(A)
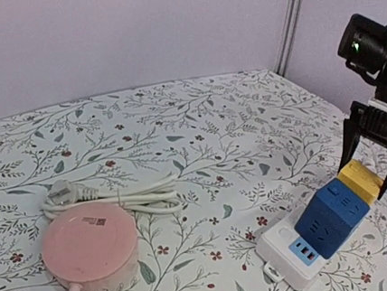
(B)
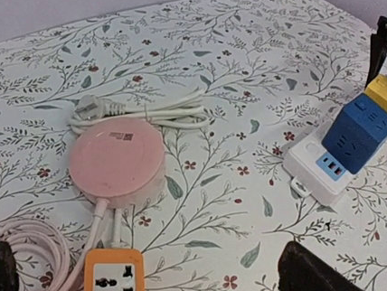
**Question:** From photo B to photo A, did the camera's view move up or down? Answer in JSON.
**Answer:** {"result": "up"}

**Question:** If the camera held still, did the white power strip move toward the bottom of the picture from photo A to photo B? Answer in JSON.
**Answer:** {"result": "no"}

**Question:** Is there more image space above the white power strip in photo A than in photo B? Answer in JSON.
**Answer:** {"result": "yes"}

